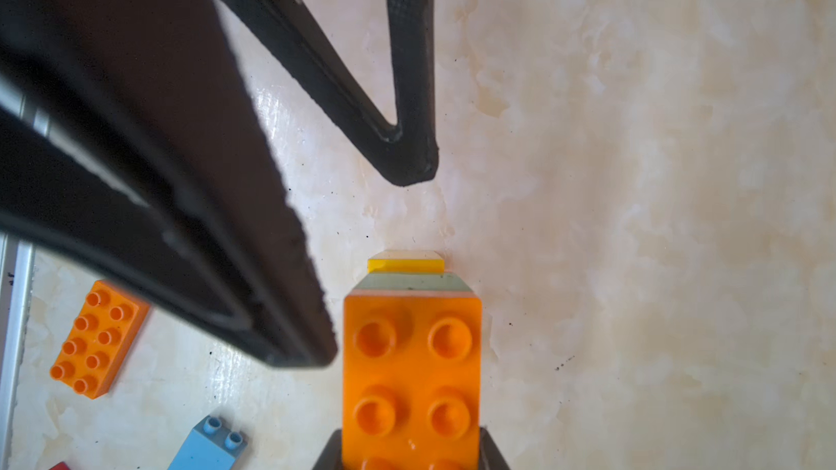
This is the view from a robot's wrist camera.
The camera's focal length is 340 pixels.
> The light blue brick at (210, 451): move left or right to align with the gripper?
right
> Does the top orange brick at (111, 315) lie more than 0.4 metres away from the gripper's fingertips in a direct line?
no
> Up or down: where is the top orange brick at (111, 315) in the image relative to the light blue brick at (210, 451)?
up
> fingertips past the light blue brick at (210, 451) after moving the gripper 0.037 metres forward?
no
